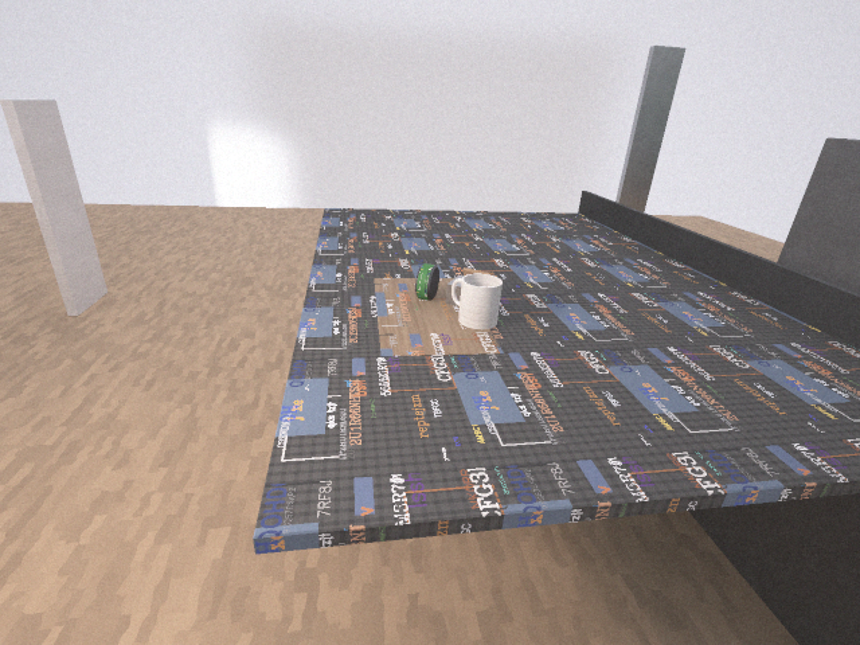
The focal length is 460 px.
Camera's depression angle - 25°
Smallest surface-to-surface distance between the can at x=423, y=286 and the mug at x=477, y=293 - 52 mm
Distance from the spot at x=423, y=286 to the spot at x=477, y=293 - 160 mm
